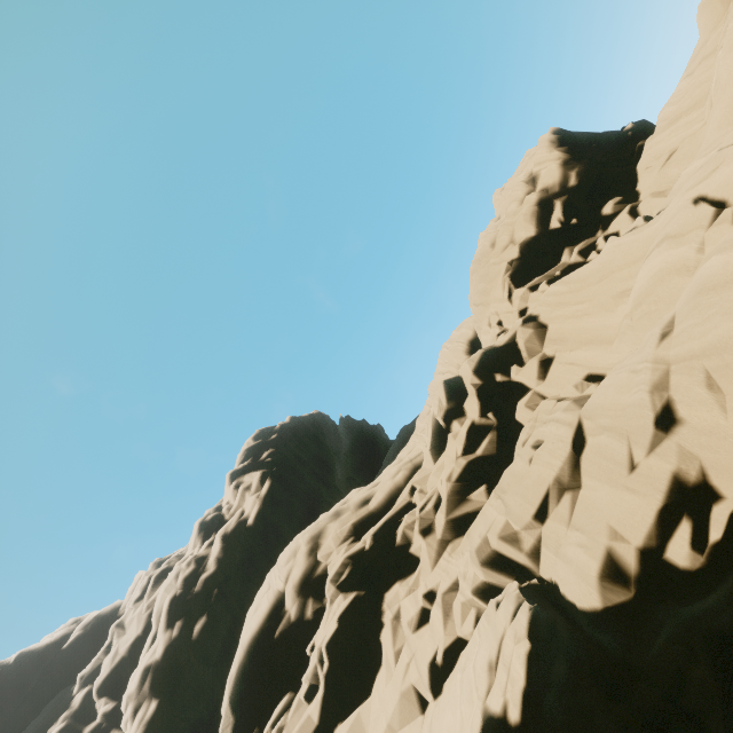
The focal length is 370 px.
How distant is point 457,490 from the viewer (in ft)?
52.9

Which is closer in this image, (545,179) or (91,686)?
(545,179)

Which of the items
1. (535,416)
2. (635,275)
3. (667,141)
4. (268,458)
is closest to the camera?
(635,275)

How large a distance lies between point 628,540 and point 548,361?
28.0ft

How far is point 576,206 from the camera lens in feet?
65.9

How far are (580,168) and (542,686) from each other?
2377cm

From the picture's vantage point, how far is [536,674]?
7.45m

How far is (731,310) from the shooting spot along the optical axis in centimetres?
678

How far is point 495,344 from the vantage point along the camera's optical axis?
17672 mm

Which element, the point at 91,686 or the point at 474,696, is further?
the point at 91,686

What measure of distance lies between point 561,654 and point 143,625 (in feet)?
202

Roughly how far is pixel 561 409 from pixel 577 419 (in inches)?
46.3

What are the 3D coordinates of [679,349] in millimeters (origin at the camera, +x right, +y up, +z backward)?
(6791, 360, -7945)

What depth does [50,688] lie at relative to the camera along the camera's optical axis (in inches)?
2378

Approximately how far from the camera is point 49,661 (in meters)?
66.9

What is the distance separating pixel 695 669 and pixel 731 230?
34.0ft

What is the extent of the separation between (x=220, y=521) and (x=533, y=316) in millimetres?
44571

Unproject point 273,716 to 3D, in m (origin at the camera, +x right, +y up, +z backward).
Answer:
(-4.65, -17.42, -18.25)

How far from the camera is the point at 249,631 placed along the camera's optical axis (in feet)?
71.2

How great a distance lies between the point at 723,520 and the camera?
6934mm

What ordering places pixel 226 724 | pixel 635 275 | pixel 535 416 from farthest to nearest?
pixel 226 724
pixel 535 416
pixel 635 275

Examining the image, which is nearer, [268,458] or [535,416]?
[535,416]

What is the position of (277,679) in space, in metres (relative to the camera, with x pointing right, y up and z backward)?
(-4.79, -16.89, -19.77)
